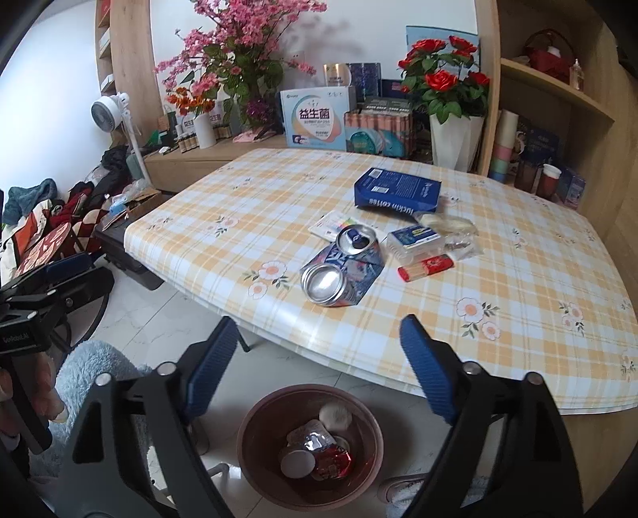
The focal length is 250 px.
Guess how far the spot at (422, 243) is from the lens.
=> Approximately 31.8 centimetres.
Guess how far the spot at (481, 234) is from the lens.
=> Approximately 36.5 centimetres.
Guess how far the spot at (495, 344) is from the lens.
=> Approximately 21.5 centimetres.
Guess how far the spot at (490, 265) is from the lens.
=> Approximately 30.8 centimetres.
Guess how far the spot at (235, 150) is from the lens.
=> Approximately 100.6 centimetres.
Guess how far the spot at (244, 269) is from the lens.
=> Approximately 34.3 centimetres.
